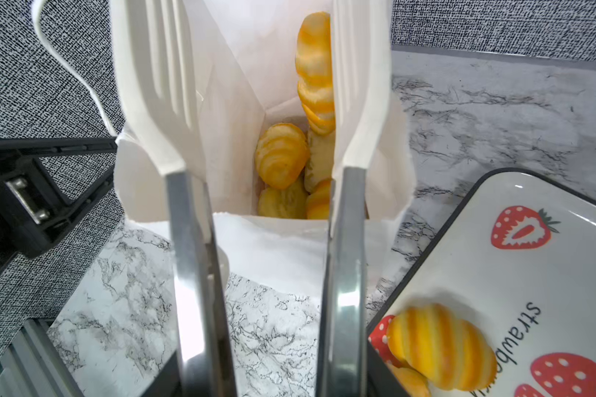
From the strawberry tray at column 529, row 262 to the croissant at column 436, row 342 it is 14 cm.
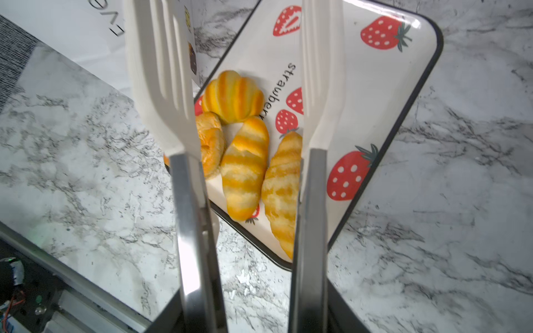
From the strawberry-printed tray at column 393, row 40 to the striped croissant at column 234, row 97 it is 23 cm.
